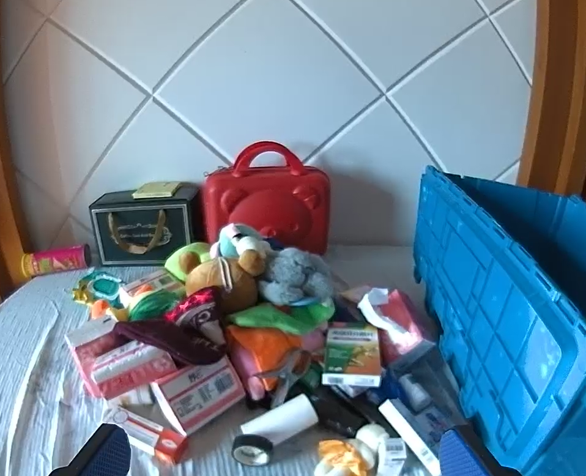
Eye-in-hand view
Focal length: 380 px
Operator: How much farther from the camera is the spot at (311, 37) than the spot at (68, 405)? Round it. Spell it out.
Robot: thirty-six centimetres
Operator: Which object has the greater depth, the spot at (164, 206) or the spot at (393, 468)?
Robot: the spot at (164, 206)
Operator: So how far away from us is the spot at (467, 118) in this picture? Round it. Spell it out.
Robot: ninety-seven centimetres
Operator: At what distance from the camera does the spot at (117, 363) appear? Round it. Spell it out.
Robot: forty-five centimetres
